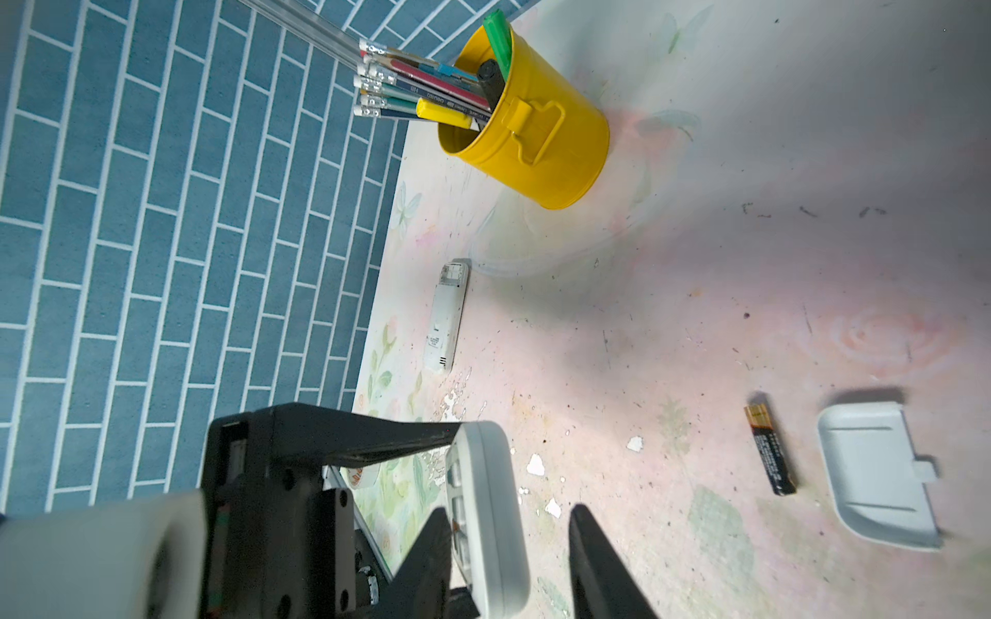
The battery at x=771, y=450 is on the left or the right of the end effector?

Right.

How far must I push the gripper forward so the fingertips line up with the battery at x=771, y=450?

About 7.4 cm.

What lateral correction lines the TCP up with the white cover at x=879, y=477?

Right 17.4 cm.

How far is the white cover at x=879, y=477 from me, looking through this camera?

About 15.9 cm.

